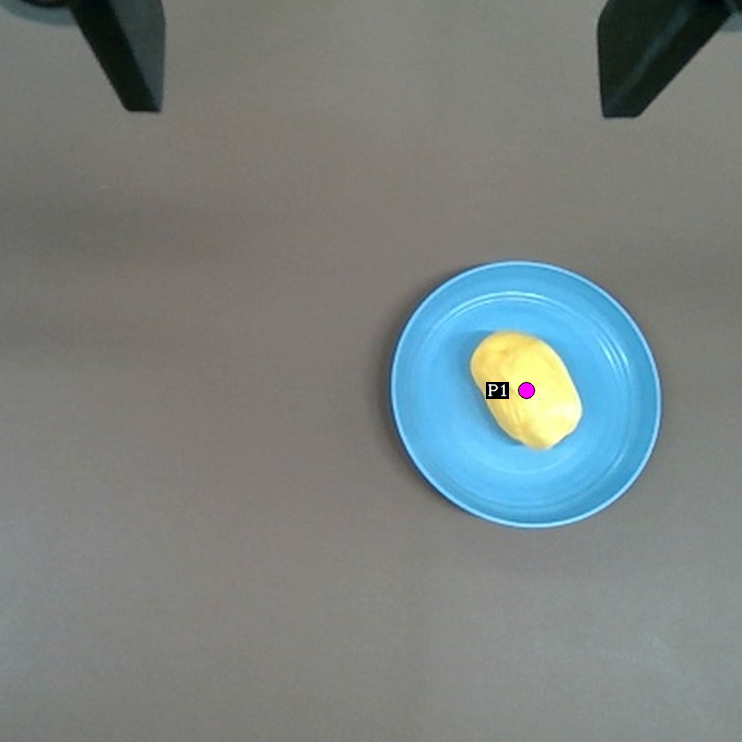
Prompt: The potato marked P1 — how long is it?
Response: 8.7 cm

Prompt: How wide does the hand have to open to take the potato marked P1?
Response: 6.0 cm

